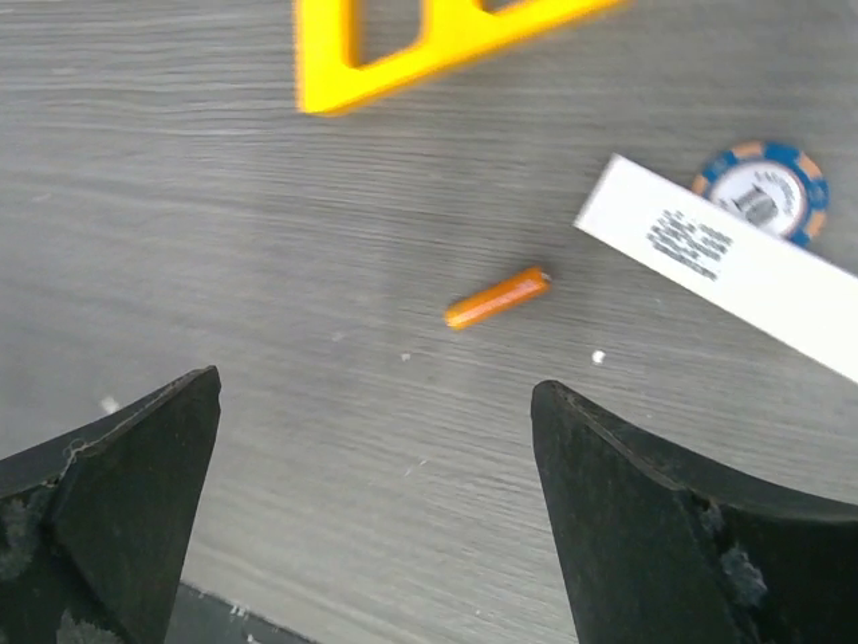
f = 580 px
- L/R offset from the jaws to the yellow triangle near [465, 32]: Right by 3 centimetres
- the yellow triangle near [465, 32] along-axis offset from the jaw tips: 13 centimetres
- left or right from the jaws to the orange battery near [528, 285]: Right
- the white strip near [825, 311] lateral side vs the fingertips: Right
